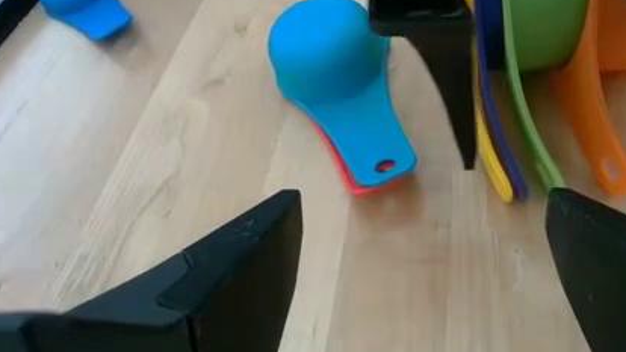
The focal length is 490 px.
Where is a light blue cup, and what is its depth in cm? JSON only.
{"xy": [327, 53], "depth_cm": 25.1}
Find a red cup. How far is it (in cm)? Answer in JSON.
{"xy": [354, 186], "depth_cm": 22.6}
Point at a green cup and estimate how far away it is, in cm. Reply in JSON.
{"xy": [546, 8], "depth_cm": 19.7}
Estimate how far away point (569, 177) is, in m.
0.220
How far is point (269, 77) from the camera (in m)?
0.298
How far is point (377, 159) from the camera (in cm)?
23.1
